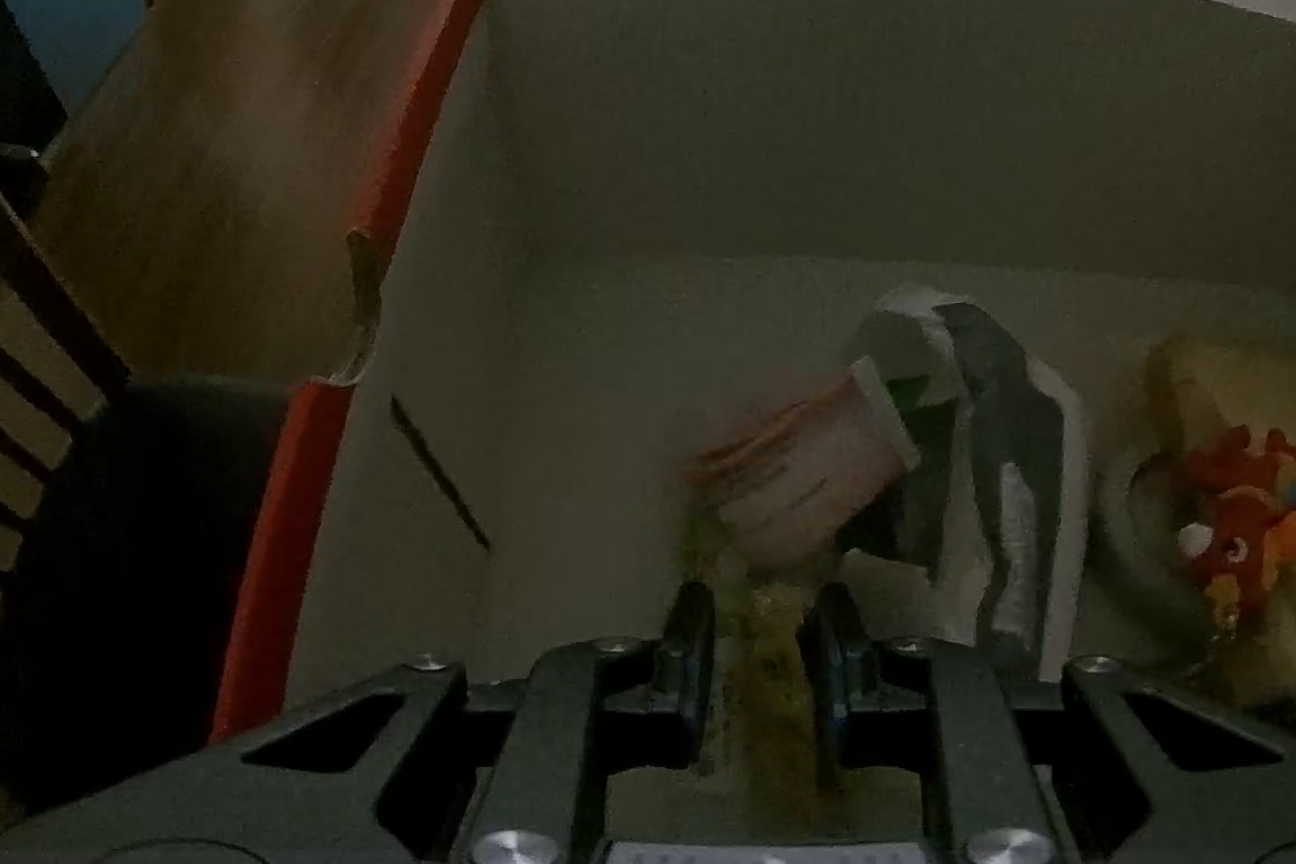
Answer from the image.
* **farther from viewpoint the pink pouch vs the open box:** The open box.
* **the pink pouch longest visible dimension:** 0.045 metres.
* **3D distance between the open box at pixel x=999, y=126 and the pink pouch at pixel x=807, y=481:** 0.115 metres.
